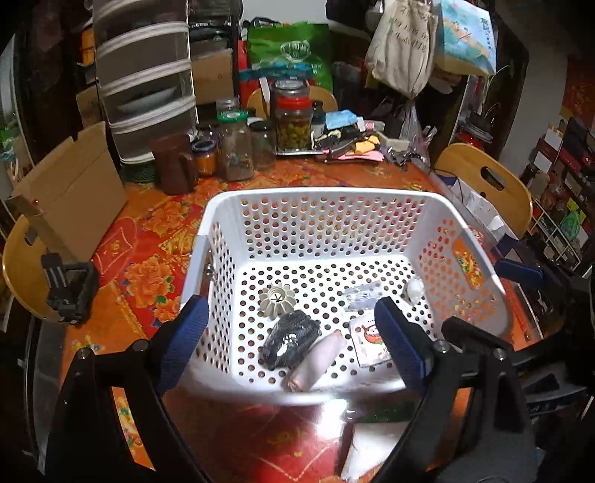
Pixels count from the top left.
From where this photo was taken, how far away is the spot at pixel (442, 281)?
approximately 25.6 cm
From where this photo was taken, how far away is the spot at pixel (190, 276)?
approximately 17.0 cm
From where this photo was taken, how far away is the spot at pixel (211, 64)?
approximately 64.4 cm
